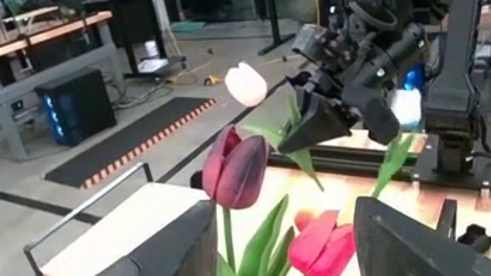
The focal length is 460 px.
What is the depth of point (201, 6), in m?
5.592
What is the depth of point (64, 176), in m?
3.048
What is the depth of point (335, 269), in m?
0.260
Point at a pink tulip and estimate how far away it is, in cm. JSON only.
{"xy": [321, 249], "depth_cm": 26.0}
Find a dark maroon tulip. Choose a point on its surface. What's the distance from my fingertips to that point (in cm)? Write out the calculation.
Where the fingertips would meet: pixel (289, 219), depth ≈ 11.0 cm
Dark maroon tulip: pixel (237, 157), depth ≈ 25.2 cm
Ahead = object depth − fingertip depth = 25.2 − 11.0 = 14.2 cm
Right of the fingertips ≈ -1.6 cm
Down from the fingertips ≈ -0.9 cm
Total distance = √(ahead² + right² + down²) = √(14.2² + (-1.6)² + (-0.9)²) = 14.3 cm
